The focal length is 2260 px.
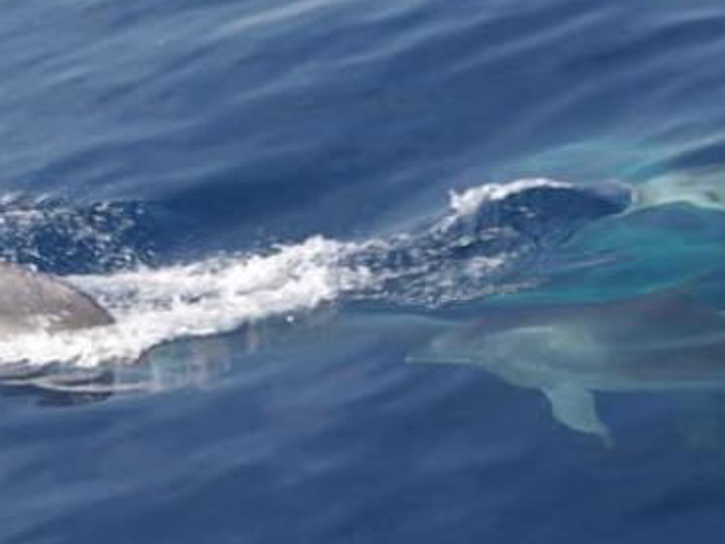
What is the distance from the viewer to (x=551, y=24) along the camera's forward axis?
22.1m

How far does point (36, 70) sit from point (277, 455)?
29.2 feet

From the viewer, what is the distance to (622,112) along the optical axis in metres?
20.1

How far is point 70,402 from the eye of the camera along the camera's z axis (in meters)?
17.3

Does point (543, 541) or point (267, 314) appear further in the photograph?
point (267, 314)

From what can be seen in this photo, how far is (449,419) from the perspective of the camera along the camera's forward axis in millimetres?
16079

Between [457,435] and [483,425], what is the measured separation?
0.22 metres

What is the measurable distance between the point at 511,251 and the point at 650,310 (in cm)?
176

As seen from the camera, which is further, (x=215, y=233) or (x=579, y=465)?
(x=215, y=233)

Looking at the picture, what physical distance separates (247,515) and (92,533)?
1.11 metres

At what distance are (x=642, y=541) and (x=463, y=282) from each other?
13.5 ft

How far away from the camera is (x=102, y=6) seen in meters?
25.1

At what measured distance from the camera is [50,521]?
51.6 feet

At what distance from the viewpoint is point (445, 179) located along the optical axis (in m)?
19.4

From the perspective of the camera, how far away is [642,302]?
1699cm

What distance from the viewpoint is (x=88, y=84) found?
2298 centimetres

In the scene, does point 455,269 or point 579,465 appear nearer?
point 579,465

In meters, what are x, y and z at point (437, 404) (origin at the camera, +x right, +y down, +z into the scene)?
(0.55, 0.96, 16.30)

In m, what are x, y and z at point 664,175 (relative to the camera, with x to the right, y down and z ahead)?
(2.50, -0.80, 18.71)

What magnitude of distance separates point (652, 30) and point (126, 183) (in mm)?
5247

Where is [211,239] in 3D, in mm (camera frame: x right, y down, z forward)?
(-1292, -280, 19298)
